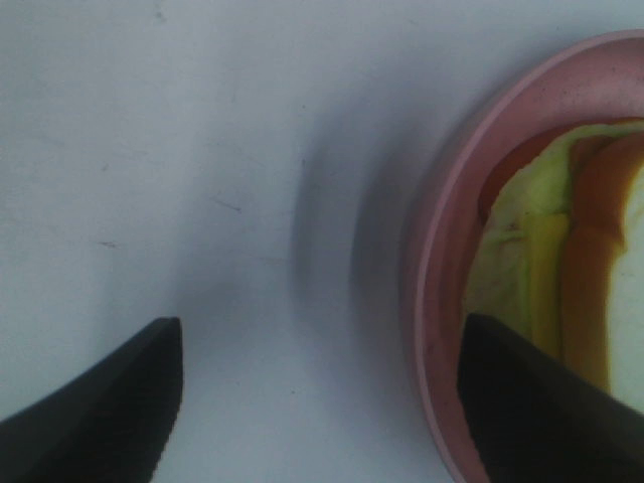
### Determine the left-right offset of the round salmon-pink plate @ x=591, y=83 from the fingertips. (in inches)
That's 4.3 in right.

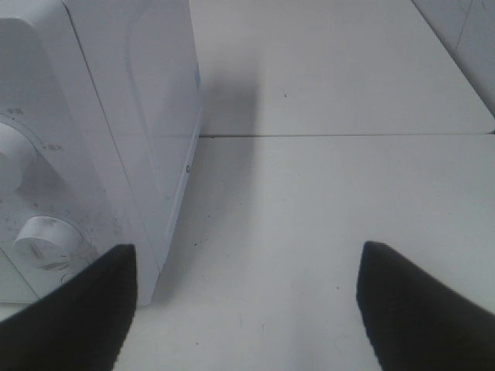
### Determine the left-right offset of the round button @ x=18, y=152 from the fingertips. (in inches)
That's 4.6 in left.

